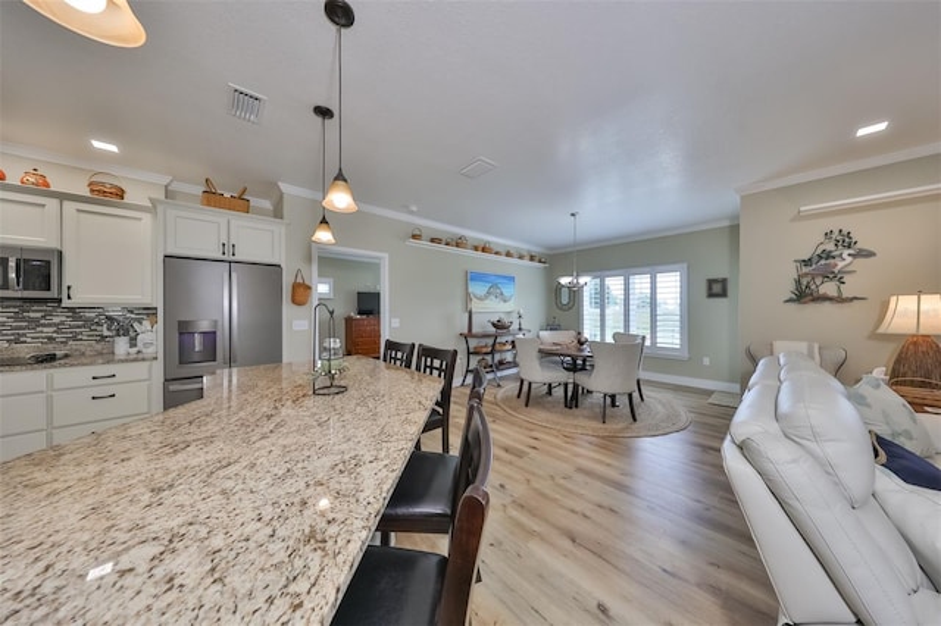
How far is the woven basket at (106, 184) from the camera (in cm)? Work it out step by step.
Endpoints: (86, 184), (126, 191)
Actual span ≈ 33.5 cm
Span in pixels = √((126 - 86)² + (191 - 184)²) = 41 px
Focal length ≈ 320 px
Distance from the camera = focal length · actual span / span in pixels = 320 · 33.5 / 41 = 261.5 cm
